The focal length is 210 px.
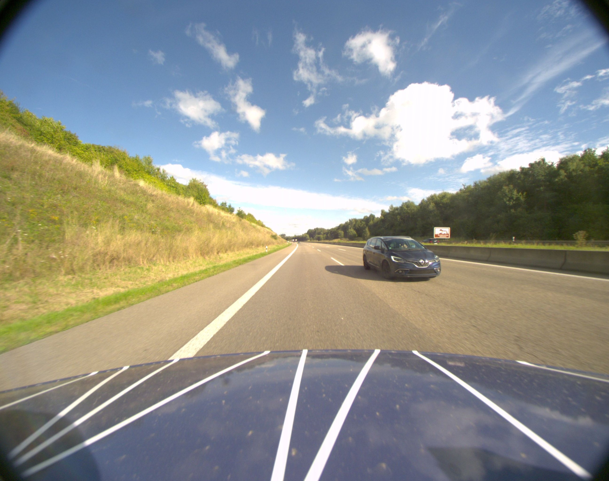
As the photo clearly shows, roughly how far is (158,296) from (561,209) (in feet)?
209

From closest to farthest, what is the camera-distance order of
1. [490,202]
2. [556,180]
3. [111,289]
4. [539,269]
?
[111,289], [539,269], [556,180], [490,202]

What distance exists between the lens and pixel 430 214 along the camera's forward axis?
76778mm

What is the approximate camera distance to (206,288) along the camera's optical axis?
8072 mm

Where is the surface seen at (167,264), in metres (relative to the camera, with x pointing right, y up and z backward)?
(-8.14, -1.24, -12.59)

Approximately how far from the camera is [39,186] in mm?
11584

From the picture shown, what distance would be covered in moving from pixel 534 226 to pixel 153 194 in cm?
6177

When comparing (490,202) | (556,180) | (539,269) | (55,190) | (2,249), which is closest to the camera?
(2,249)

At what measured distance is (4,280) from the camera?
19.5ft

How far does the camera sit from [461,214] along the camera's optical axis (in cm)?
6727

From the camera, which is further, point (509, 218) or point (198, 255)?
point (509, 218)

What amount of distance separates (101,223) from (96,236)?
7.21ft

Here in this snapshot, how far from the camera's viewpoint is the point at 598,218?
102 ft

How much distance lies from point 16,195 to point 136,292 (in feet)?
27.6

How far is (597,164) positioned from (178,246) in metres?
73.0

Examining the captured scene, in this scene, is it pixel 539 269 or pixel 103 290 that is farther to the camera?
pixel 539 269

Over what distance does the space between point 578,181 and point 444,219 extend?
36.6m

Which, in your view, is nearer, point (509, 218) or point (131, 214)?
point (131, 214)

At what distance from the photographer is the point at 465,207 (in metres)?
62.5

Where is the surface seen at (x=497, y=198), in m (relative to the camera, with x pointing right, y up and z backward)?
(46.13, 10.73, -51.49)

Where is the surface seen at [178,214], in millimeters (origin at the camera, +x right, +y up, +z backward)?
(-14374, 3256, -24091)

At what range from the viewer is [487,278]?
827 centimetres

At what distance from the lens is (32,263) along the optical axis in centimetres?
710
